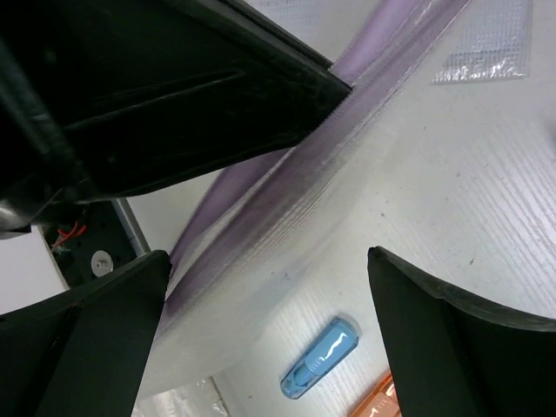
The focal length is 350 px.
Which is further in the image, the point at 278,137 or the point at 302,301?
the point at 302,301

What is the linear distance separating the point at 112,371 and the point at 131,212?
288 mm

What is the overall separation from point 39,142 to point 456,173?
0.258m

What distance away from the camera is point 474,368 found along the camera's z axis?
2.67 inches

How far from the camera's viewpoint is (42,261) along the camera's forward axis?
411mm

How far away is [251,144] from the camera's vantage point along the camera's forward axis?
0.346ft

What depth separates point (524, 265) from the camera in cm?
24.3

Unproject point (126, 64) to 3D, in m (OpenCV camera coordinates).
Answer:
(-0.039, -0.037, 0.088)

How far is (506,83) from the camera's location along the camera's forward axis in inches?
9.62

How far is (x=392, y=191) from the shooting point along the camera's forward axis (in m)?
0.273

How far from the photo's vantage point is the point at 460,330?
0.073m

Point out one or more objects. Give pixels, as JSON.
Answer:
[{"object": "pouch", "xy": [287, 217]}]

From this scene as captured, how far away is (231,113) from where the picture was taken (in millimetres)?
99

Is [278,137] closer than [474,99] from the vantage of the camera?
Yes

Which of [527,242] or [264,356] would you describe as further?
[264,356]

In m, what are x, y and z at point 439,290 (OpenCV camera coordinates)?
(0.044, 0.022, 0.093)

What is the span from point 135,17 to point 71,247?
1.226 ft

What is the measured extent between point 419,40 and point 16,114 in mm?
106
